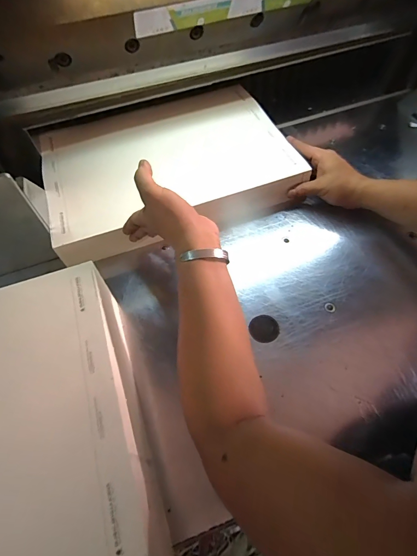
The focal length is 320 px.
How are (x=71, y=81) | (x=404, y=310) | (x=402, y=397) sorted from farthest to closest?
(x=71, y=81)
(x=404, y=310)
(x=402, y=397)

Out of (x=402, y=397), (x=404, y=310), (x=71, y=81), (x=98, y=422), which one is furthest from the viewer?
(x=71, y=81)

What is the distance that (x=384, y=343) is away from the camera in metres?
0.42

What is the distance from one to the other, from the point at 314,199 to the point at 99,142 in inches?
16.37

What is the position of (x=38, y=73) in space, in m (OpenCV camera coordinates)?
(-0.245, -0.294, 0.457)

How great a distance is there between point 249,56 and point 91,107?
0.947 feet

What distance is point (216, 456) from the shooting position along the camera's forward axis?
289 millimetres

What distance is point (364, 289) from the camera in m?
0.47

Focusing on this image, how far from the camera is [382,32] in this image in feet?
1.96

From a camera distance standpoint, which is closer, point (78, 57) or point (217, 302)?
point (217, 302)

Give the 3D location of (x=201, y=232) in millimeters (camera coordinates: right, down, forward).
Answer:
(-9, -54, 372)

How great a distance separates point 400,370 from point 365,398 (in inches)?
2.36

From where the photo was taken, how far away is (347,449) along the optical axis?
348mm

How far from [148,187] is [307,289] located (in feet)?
0.89

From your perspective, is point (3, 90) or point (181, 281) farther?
point (3, 90)

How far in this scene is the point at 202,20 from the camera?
0.45m

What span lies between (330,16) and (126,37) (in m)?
0.35

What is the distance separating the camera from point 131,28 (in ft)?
1.42

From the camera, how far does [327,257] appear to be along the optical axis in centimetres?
50.4

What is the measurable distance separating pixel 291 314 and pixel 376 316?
11.6 centimetres

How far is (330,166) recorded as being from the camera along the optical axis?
1.684 feet

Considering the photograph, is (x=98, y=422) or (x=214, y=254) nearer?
(x=98, y=422)

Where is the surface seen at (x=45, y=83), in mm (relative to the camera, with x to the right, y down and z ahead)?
(-247, -294, 479)
